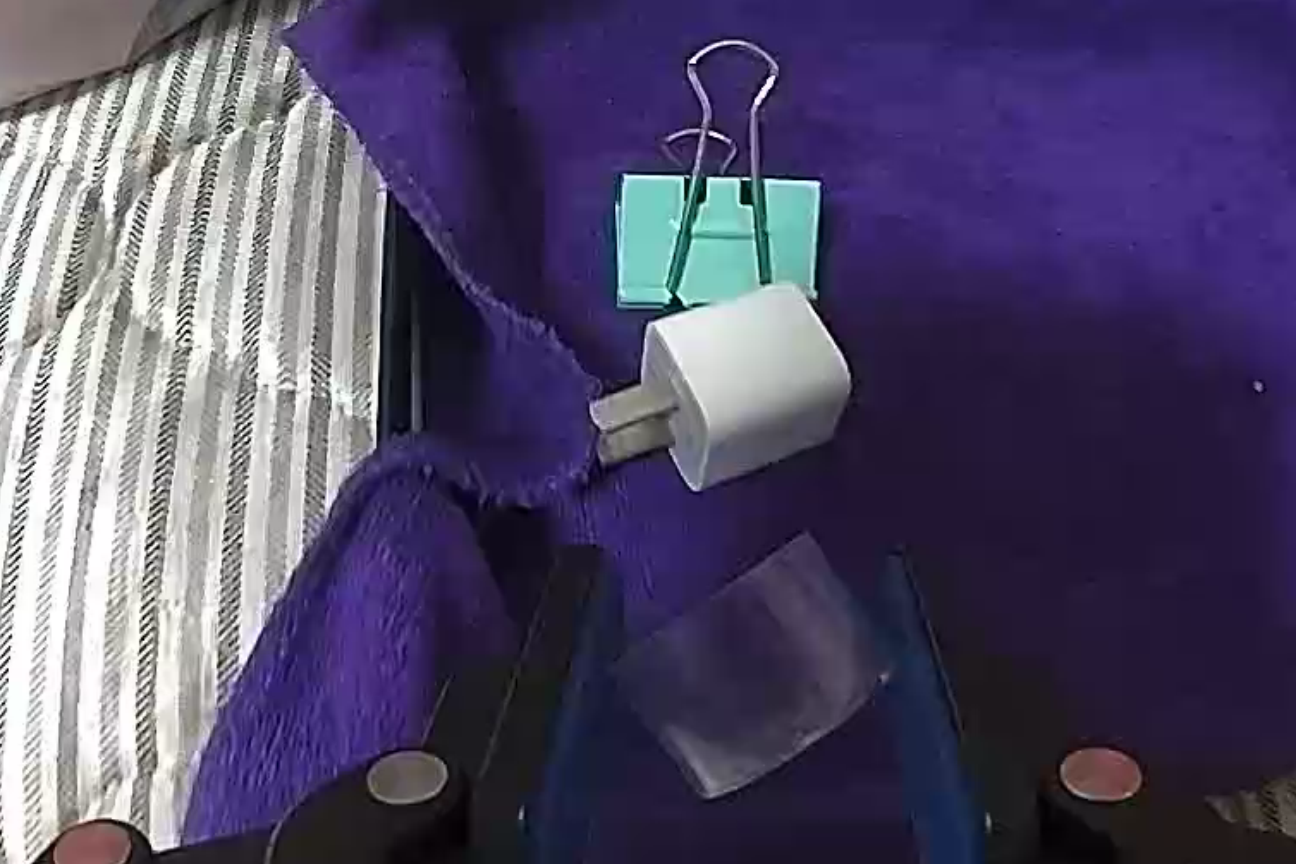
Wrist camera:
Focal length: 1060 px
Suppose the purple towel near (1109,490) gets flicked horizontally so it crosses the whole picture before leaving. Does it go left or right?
Left.
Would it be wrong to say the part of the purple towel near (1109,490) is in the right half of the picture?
No.
